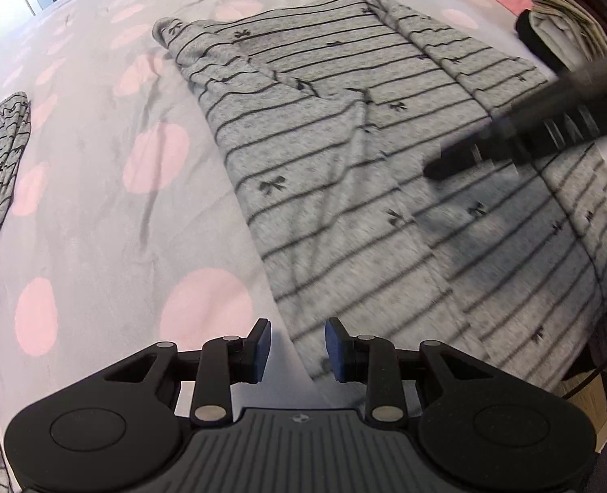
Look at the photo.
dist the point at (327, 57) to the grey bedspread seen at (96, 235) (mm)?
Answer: 277 millimetres
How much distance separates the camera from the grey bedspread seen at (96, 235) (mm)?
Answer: 210 millimetres
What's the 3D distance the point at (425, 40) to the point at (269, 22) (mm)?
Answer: 181 millimetres
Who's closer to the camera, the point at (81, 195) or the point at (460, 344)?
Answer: The point at (460, 344)
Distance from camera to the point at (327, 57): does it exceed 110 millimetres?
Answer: Yes
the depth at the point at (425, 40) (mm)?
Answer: 270 millimetres
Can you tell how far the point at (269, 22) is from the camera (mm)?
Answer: 279 millimetres
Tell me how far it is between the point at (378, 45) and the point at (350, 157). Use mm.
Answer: 194 millimetres
